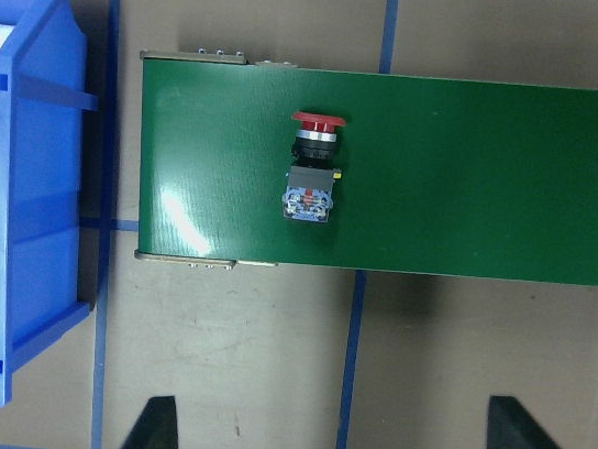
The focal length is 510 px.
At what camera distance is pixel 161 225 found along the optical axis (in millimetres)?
397

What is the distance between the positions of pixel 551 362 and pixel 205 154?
0.371 metres

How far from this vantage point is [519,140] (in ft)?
1.266

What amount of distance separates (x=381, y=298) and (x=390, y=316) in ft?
0.062

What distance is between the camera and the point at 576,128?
38.4 centimetres

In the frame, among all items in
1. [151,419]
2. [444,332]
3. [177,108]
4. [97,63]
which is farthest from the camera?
[444,332]

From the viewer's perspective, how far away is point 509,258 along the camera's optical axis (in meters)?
0.397

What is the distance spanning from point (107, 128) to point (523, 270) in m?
0.372

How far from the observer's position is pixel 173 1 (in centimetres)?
43.9

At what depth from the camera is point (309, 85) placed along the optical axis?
0.382 meters

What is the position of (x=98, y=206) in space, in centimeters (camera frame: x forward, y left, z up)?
(46.6, 18.4, 1.7)

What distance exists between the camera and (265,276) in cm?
47.4

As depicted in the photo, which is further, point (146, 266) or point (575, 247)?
point (146, 266)

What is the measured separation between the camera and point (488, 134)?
385 millimetres

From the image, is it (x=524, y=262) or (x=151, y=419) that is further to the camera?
(x=524, y=262)

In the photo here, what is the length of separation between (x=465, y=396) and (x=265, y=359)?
0.194 m

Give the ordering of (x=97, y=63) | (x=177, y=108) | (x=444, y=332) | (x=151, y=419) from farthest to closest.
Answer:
(x=444, y=332), (x=97, y=63), (x=177, y=108), (x=151, y=419)

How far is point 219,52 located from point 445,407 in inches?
15.36

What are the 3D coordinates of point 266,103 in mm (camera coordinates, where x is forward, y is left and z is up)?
(384, 24, 91)

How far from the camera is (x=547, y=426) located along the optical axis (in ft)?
1.608

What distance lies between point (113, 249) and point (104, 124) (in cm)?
11.3

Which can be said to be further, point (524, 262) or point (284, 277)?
point (284, 277)

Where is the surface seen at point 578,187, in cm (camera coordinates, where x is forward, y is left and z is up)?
(39.1, -21.4, 2.8)
